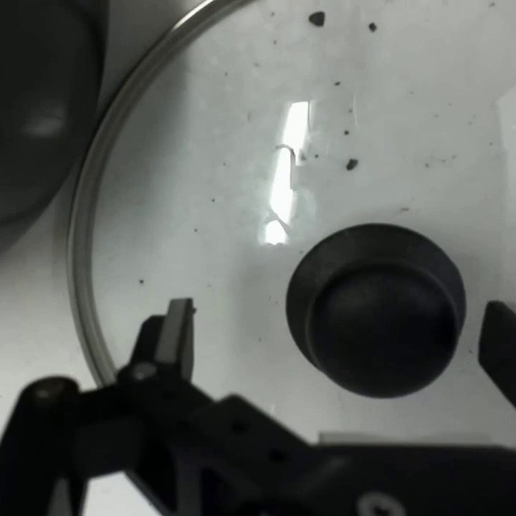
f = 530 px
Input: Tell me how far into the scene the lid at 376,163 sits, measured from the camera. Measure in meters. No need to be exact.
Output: 0.20 m, roughly.
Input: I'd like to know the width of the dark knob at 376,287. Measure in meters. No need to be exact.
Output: Maybe 0.06 m.
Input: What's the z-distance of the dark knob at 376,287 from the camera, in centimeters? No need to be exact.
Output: Its depth is about 17 cm.
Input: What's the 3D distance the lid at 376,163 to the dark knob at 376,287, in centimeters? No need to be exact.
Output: About 6 cm apart.
